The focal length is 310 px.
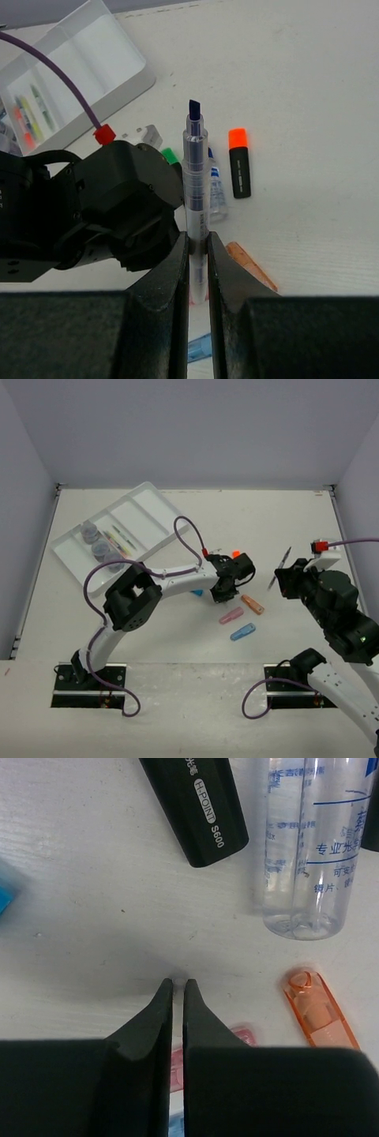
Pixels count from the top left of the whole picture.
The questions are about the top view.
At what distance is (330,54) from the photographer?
472mm

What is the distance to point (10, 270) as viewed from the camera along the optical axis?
0.672 ft

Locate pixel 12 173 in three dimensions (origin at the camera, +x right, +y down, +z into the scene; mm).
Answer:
(-113, -10, 202)

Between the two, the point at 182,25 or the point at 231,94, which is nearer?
the point at 231,94

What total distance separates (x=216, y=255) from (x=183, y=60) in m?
0.53

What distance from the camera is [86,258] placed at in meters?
0.24

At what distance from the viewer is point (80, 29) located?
688 millimetres

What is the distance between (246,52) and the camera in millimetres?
526

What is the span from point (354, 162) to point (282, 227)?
0.423 feet

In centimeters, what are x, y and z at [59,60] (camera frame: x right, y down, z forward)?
(-27.8, -27.7, 67.7)

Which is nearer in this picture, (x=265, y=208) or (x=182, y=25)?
(x=265, y=208)

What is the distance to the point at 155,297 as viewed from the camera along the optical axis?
0.07 meters

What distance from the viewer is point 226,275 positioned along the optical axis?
0.296 ft

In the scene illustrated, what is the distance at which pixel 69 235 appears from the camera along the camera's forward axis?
0.21 m

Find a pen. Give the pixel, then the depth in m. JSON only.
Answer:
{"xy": [194, 158], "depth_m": 0.106}

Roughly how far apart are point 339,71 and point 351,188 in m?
0.19

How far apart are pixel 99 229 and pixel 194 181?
0.13 meters

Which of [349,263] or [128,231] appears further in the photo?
[349,263]
